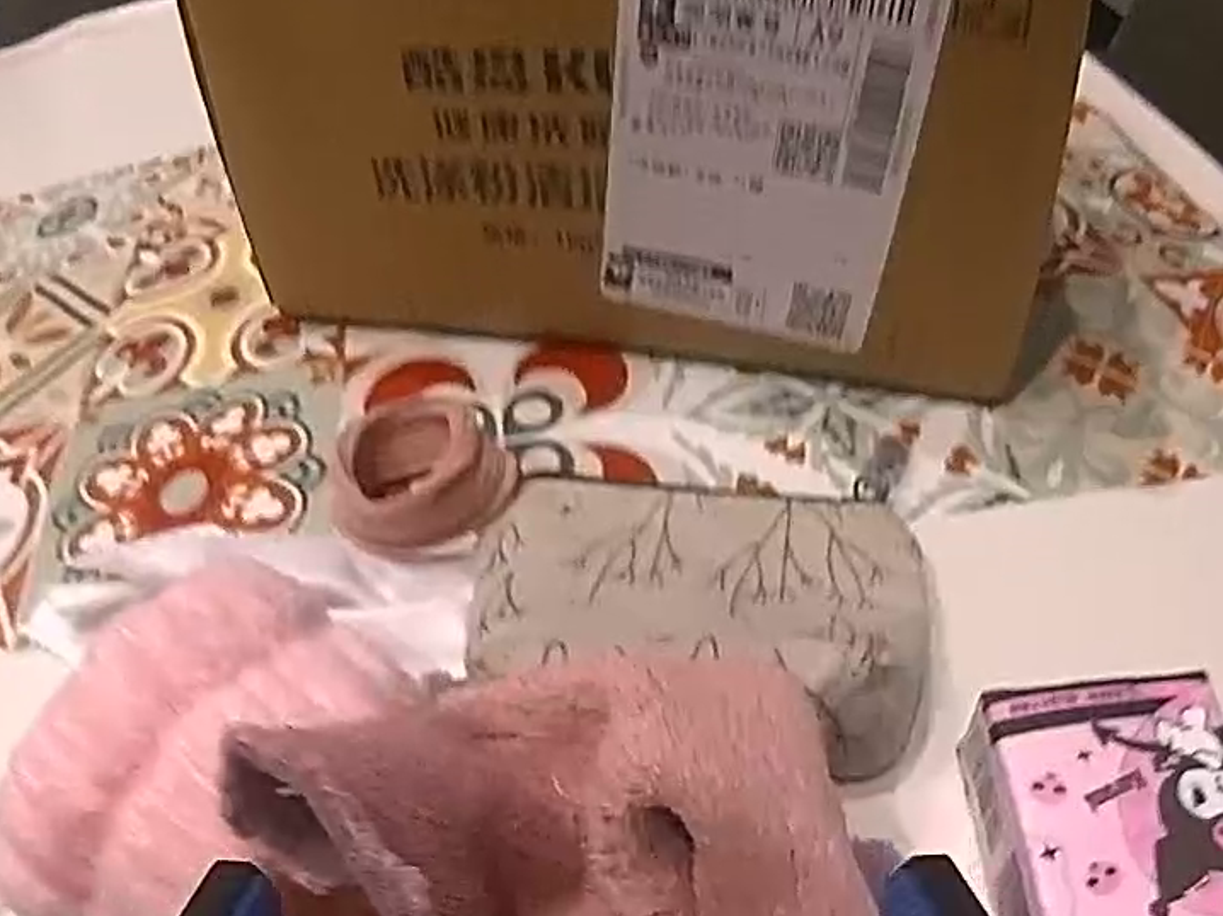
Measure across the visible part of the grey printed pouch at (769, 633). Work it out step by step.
Real size ~ 9.6 cm
Opposite edges: (473, 605), (934, 649)
Size in pixels = sqrt((934 - 473)**2 + (649 - 605)**2) = 463 px
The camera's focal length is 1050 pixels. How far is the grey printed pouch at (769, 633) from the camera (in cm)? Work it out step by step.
Depth = focal length * real size / size in pixels = 1050 * 9.6 / 463 = 21.8 cm
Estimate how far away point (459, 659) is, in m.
0.23
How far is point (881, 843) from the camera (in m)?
0.20
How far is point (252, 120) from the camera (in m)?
0.26
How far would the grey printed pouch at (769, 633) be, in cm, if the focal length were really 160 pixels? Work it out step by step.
Depth = focal length * real size / size in pixels = 160 * 9.6 / 463 = 3.3 cm
